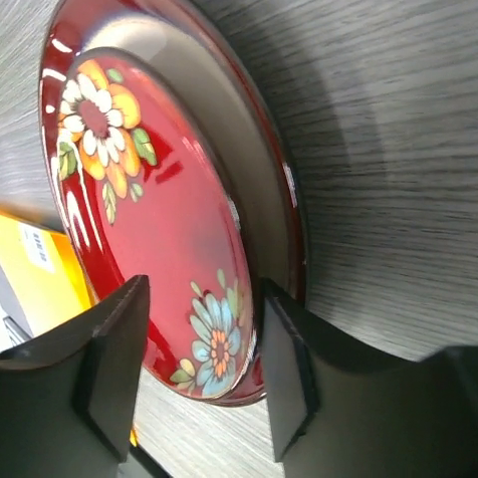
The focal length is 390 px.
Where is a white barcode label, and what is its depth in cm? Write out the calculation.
Pixel: (33, 242)
Opposite edges: (28, 224), (43, 268)
Size in the image = sqrt((43 - 28)**2 + (268 - 224)**2) = 46 px
Actual size ~ 4.3 cm
Distance from the camera = focal length * actual size / size in the image = 390 * 4.3 / 46 = 36.5 cm
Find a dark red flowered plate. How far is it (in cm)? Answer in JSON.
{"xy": [159, 191], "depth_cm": 17.2}
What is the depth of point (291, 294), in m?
0.13
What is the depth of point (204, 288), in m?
0.16
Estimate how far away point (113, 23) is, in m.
0.15
